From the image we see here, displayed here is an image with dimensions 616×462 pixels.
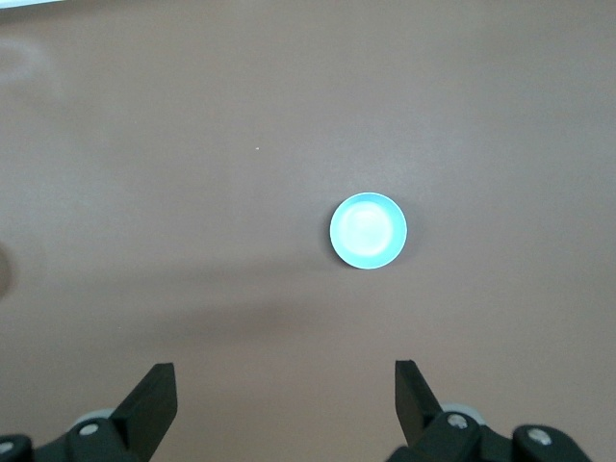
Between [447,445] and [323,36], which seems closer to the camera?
[447,445]

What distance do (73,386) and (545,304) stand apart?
0.839m

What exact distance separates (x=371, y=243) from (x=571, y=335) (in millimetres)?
379

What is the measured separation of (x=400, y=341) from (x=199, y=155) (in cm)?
46.7

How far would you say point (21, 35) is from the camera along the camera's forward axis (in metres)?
0.623

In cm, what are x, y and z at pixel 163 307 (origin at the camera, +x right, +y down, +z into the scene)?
(-25.7, 13.1, 64.7)

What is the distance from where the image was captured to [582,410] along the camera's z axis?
0.638m

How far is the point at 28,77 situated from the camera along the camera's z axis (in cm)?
62.7

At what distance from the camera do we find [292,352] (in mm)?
646

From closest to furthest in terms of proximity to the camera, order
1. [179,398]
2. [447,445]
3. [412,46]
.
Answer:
1. [447,445]
2. [412,46]
3. [179,398]

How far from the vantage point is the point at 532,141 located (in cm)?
61.0

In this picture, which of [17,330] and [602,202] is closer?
[602,202]

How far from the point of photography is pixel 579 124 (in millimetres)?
606

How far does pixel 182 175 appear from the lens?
0.631m

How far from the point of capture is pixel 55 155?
0.635 m

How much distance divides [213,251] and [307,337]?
0.719 ft

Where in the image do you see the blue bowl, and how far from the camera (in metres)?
(369, 231), 0.622 metres

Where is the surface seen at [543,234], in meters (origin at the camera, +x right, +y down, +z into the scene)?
(0.390, 0.003, 0.620)
